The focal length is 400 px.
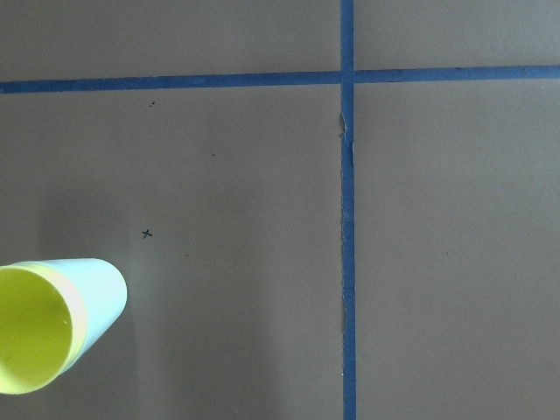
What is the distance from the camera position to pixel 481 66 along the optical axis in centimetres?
31.9

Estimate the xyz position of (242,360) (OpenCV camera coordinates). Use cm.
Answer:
(-3.2, 12.5, 33.3)

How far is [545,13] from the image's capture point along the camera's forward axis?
0.316 m

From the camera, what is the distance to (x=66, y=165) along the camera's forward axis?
33.5 cm

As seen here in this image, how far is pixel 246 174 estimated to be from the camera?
329 millimetres

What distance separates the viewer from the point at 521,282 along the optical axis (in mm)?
322

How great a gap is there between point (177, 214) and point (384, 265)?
17.4 centimetres

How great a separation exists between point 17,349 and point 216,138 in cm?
20.5

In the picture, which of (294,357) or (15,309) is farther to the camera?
(294,357)

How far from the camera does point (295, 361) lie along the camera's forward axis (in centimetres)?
33.1

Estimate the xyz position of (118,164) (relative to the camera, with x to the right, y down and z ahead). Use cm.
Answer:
(-13.4, -3.6, 33.3)

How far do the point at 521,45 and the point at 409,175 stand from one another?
0.439ft

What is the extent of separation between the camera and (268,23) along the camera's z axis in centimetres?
32.5

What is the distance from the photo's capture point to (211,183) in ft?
1.084

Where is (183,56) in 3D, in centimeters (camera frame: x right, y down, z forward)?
(-7.9, -12.4, 32.9)

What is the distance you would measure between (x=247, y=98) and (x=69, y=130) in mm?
149

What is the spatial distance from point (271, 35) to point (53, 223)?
0.237 m

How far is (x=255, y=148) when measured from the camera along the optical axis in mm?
328

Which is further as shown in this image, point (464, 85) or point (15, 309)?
point (464, 85)

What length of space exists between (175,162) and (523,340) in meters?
0.316
